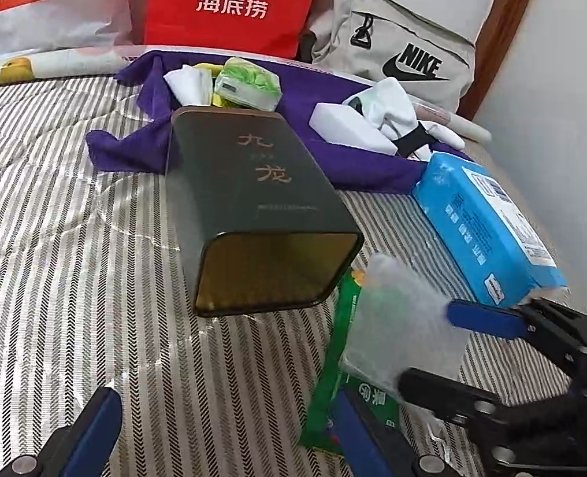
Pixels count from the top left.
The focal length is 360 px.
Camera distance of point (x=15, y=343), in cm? 12.9 cm
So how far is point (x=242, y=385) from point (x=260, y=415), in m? 0.017 m
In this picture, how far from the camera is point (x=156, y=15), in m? 0.390 m
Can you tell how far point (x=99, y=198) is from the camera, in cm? 21.6 cm
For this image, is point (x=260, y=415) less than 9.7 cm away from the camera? No
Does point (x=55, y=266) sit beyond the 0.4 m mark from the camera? No
